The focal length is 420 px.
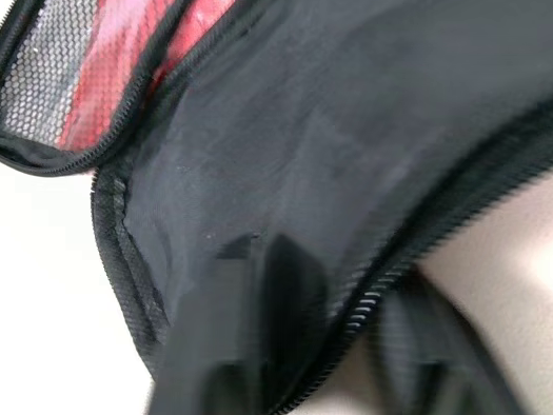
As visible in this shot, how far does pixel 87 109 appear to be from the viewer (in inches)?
6.68

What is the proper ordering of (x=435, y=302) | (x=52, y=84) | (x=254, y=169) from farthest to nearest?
(x=52, y=84), (x=254, y=169), (x=435, y=302)

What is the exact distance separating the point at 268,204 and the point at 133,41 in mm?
102

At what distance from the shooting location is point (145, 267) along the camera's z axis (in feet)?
0.413

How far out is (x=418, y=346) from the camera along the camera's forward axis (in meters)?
0.063

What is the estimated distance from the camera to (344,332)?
2.81 inches

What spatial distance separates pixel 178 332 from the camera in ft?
0.210

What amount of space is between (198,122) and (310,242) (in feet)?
0.253

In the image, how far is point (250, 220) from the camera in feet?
0.354

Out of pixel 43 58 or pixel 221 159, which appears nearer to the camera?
pixel 221 159

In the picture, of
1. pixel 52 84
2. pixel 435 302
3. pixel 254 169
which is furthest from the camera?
pixel 52 84

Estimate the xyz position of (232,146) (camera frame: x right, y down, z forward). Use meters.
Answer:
(-0.014, -0.018, 0.127)

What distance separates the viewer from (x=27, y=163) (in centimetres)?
16.2

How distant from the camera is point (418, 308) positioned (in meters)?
0.066

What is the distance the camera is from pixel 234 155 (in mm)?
125

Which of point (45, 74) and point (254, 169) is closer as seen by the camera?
point (254, 169)

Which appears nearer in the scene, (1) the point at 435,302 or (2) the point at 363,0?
(1) the point at 435,302

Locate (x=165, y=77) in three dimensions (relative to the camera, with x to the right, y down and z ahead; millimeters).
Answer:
(-42, -49, 155)

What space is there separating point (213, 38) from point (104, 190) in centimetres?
6.8

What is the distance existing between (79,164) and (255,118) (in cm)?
7.0

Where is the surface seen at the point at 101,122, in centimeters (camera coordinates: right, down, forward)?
(-6.9, -3.4, 16.2)

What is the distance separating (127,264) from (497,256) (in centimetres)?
10.3

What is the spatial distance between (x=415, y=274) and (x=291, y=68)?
7.8 centimetres
